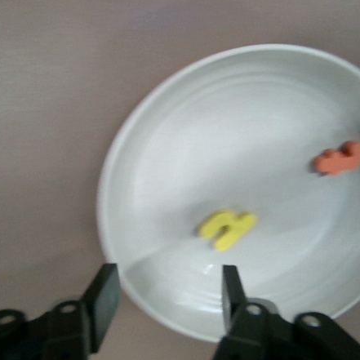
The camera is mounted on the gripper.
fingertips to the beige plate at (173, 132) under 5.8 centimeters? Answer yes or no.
No
